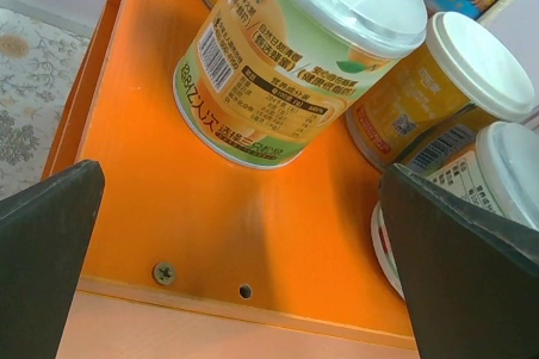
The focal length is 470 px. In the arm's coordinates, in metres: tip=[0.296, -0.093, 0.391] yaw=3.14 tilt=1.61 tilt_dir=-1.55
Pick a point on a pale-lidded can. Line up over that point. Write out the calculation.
Pale-lidded can: pixel (317, 14)
Going straight down, the gripper lands at: (186, 225)
Error right in the image ≈ 0.005 m
Error up in the image ≈ 0.038 m
Image right, in the arm's axes = (cos(yaw), sin(yaw)) = (cos(3.14), sin(3.14)) = (-1.000, 0.002)
Image up, in the arm's axes = (-sin(yaw), cos(yaw)) = (-0.002, -1.000)
Move = error right × image right + error up × image up = 0.005 × (-1.000, 0.002) + 0.038 × (-0.002, -1.000) = (-0.005, -0.038) m
New position = tip + move = (0.296, -0.093) + (-0.005, -0.038) = (0.291, -0.131) m
Distance to move = √((-0.005)² + (-0.038)²) = 0.038 m
Lined up before the move (within 0.02 m)? 0.038 ≥ 0.02, so no
